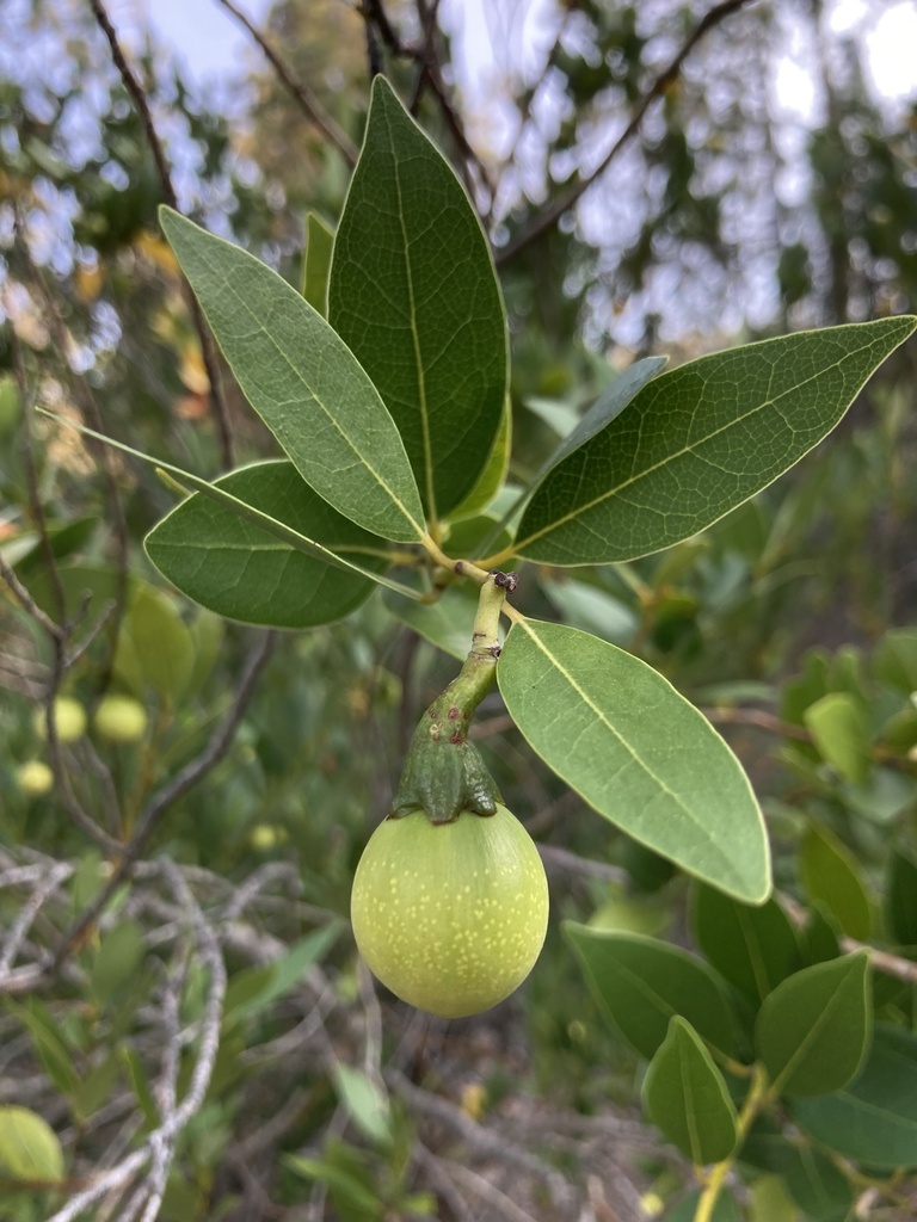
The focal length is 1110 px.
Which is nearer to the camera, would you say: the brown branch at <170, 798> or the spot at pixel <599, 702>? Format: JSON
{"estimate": "spot at pixel <599, 702>"}

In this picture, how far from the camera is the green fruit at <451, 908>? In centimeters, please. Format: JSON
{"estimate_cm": 13.2}

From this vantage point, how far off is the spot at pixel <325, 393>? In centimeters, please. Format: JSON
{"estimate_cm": 13.5}

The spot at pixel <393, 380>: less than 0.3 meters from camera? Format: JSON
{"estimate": true}

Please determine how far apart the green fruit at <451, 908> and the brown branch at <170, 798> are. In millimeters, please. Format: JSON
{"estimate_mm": 125}

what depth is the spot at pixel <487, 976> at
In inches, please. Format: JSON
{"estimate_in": 5.3}

